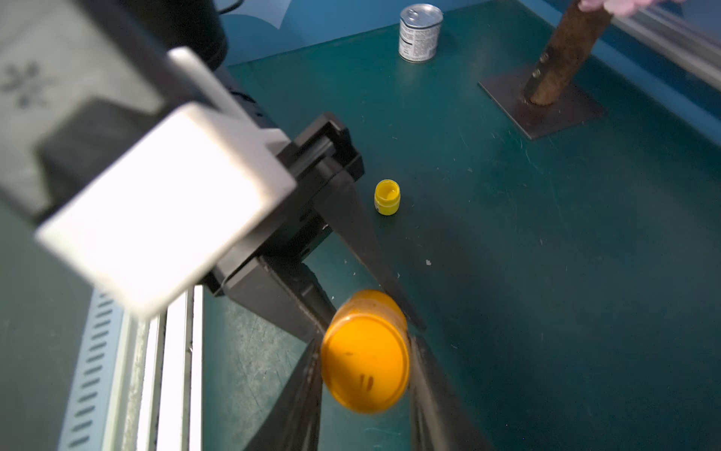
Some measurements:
(1) If I want the fingers aimed exactly at the orange lid, how do I shift them without going forward (centimetres)? Format: JSON Count left and up as positive.
Solution: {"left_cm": -0.2, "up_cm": 1.0}
(2) Are my finger tips less than 50 cm off from the small yellow jar? Format: JSON
Solution: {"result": true}
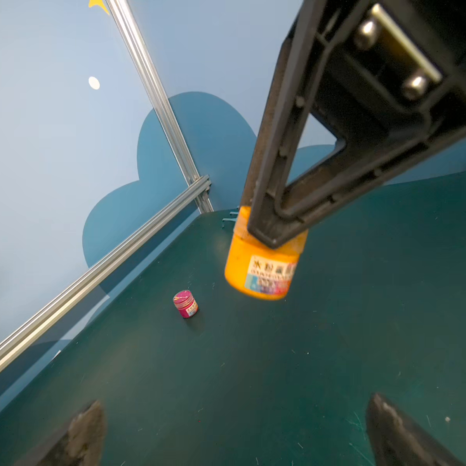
(3) If I want the fingers aimed exactly at the printed label, how do I shift them without going forward (centimetres)? Format: JSON Positive means left and up.
Solution: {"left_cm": -1.4, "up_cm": 3.8}
(4) Are my finger tips less than 60 cm off from the small pink jar? Format: JSON
Solution: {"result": true}
